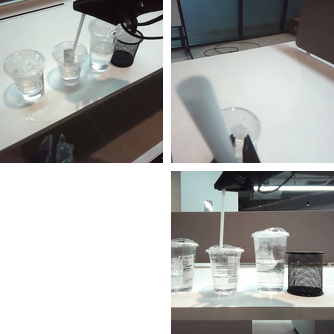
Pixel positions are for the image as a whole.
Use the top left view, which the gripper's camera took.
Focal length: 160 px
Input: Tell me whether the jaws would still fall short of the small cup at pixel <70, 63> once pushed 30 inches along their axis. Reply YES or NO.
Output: NO
